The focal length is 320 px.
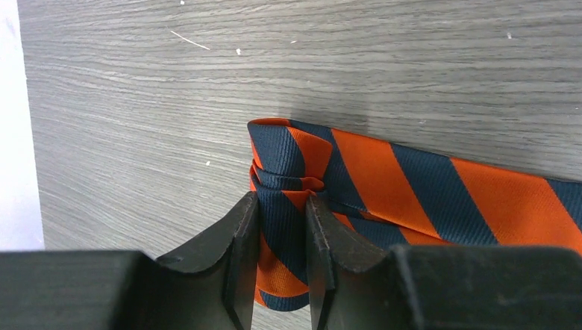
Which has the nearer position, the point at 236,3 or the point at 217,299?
the point at 217,299

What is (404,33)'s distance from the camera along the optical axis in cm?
13.7

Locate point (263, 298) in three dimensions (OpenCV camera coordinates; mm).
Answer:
(-11, 56, 135)

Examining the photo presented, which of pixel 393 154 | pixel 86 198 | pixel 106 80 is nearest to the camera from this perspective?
pixel 393 154

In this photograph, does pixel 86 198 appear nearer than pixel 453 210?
No

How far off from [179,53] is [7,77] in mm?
288

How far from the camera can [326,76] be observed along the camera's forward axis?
15.8 cm

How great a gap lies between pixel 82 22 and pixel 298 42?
21.0cm

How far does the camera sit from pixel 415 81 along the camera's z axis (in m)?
0.14

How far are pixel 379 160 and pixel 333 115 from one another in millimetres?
34

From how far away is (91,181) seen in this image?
0.967ft

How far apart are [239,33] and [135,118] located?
11.6cm

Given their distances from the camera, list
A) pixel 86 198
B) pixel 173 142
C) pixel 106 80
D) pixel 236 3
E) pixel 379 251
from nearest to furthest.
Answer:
pixel 379 251, pixel 236 3, pixel 173 142, pixel 106 80, pixel 86 198

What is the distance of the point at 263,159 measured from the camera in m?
0.13

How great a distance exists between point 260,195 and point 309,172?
2.3 cm

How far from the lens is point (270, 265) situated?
0.13 meters

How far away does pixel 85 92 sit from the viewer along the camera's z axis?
0.904 feet

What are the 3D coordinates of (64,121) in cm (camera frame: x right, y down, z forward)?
(-21.7, -4.2, 30.3)

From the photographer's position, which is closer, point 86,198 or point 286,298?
point 286,298

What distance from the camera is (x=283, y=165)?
12.8 centimetres

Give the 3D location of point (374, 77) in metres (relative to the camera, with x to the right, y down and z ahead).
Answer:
(0.038, -0.040, 0.146)

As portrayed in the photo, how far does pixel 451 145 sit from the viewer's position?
5.28 inches

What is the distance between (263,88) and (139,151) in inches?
5.04
